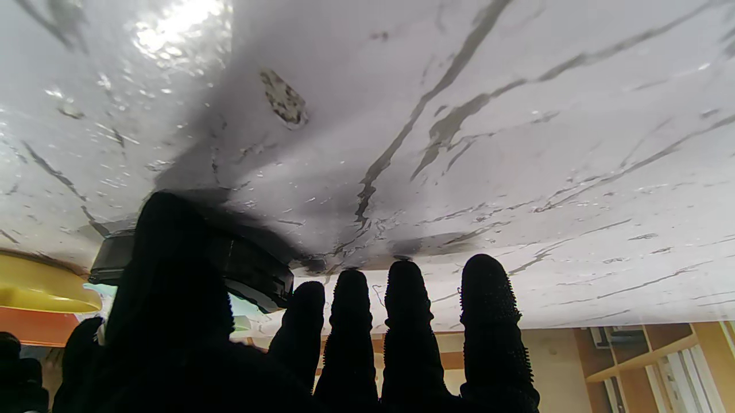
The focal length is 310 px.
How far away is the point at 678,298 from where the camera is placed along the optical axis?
201mm

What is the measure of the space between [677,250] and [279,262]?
0.17m

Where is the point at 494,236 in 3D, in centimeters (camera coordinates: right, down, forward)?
(5.4, 0.8, 12.3)

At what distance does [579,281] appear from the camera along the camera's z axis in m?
0.17

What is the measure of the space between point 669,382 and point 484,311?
0.37m

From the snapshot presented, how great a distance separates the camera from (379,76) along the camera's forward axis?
2.29 inches

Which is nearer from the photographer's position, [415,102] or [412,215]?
[415,102]

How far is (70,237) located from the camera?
142 mm

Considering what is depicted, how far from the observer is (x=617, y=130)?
0.223ft

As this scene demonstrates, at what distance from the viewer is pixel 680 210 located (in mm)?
99

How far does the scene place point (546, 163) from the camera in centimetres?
8.0

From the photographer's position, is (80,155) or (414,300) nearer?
(80,155)

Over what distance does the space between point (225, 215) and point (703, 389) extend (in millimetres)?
464

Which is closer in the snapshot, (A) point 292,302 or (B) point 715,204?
(B) point 715,204

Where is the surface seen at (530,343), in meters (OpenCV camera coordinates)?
(0.217, 0.157, 0.387)

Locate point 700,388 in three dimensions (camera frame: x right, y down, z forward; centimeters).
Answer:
(34.1, 17.0, 30.0)

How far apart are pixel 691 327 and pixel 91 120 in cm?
49.3

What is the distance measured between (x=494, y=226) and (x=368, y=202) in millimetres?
49

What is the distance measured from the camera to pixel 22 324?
0.29m

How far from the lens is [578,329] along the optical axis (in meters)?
0.36

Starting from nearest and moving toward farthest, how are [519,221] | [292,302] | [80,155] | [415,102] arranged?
[415,102], [80,155], [519,221], [292,302]

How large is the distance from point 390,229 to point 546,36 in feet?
0.26

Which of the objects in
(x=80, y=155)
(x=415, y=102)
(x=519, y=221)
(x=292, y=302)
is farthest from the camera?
(x=292, y=302)
